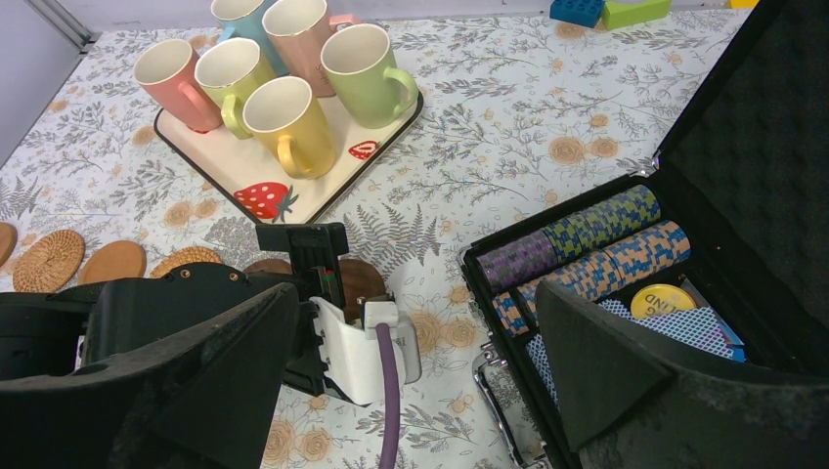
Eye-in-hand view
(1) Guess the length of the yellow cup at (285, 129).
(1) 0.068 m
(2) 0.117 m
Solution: (2) 0.117 m
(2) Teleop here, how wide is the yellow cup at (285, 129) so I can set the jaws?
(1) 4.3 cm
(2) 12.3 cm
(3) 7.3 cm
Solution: (3) 7.3 cm
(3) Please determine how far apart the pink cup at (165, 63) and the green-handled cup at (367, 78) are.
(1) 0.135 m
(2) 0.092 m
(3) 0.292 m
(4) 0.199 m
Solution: (3) 0.292 m
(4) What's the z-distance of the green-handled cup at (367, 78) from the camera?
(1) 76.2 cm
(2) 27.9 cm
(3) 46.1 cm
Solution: (3) 46.1 cm
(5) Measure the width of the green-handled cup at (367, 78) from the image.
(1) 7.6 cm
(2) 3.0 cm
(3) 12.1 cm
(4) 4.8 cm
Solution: (1) 7.6 cm
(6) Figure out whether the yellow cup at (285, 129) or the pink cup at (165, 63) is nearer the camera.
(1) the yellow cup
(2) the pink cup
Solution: (1) the yellow cup
